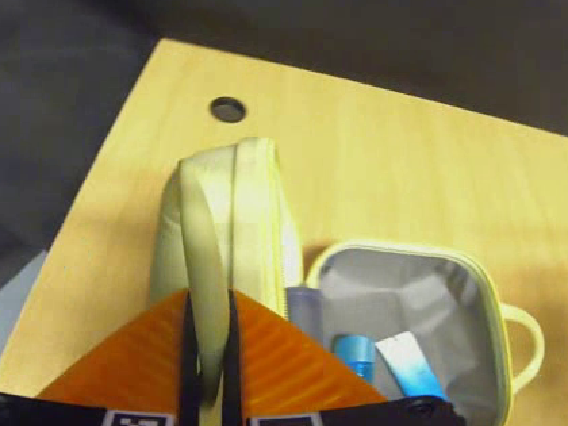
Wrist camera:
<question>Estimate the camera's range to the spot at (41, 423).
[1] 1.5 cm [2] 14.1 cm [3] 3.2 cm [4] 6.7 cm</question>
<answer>[4] 6.7 cm</answer>
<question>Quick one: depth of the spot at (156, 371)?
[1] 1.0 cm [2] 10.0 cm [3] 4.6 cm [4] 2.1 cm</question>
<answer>[2] 10.0 cm</answer>
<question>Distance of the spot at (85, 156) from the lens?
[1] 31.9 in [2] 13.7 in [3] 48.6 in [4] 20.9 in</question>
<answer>[1] 31.9 in</answer>
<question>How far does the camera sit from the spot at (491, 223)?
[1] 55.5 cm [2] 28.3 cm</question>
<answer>[1] 55.5 cm</answer>
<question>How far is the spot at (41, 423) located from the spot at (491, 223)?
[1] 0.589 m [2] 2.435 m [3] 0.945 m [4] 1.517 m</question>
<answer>[1] 0.589 m</answer>
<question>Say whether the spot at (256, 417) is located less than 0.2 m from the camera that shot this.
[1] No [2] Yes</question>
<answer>[2] Yes</answer>
